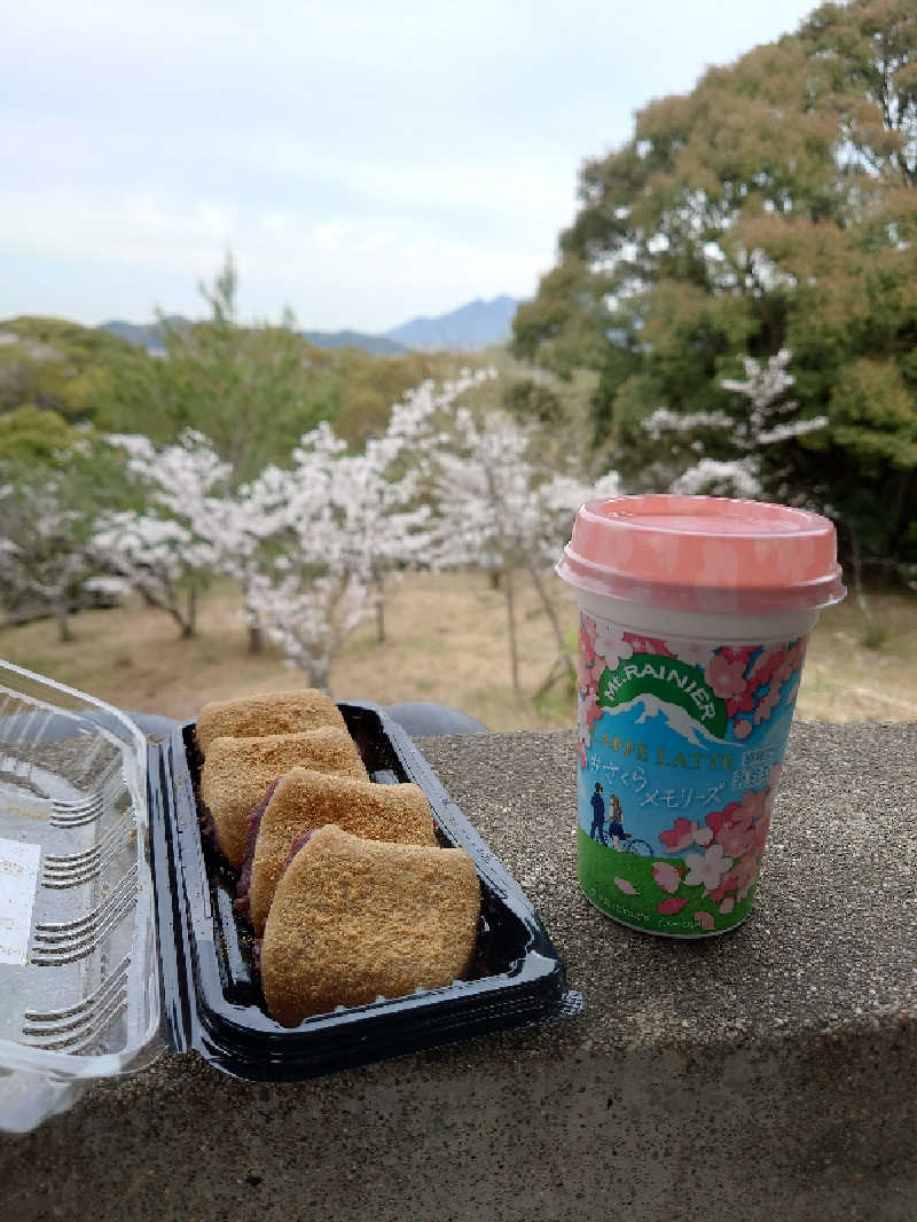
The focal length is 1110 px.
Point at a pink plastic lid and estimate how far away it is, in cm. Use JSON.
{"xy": [704, 555], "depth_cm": 27.2}
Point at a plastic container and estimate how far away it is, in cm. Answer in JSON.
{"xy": [686, 697], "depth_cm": 28.8}
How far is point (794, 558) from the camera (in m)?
0.274
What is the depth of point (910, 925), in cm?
35.3
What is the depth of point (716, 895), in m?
0.322
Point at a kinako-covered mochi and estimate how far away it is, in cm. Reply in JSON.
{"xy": [366, 924], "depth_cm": 28.5}
